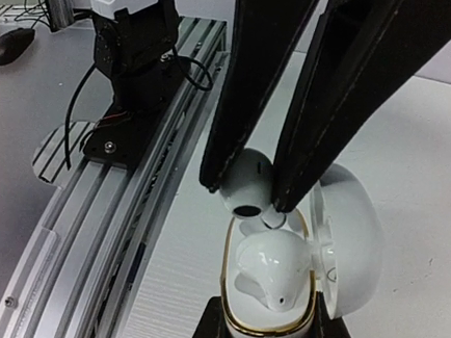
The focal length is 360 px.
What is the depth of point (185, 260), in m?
0.312
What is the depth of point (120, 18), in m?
0.296
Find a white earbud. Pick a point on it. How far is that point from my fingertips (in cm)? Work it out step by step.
Where the fingertips would meet: pixel (272, 314), depth ≈ 9.3 cm
White earbud: pixel (273, 258), depth ≈ 7.8 cm
Forward = object depth - fingertip depth = 7.8 - 9.3 = -1.5 cm
Right of the fingertips ≈ 0.0 cm
Down from the fingertips ≈ -2.3 cm
Distance = √(forward² + right² + down²) = √((-1.5)² + 0.0² + (-2.3)²) = 2.7 cm
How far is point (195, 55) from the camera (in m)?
0.510
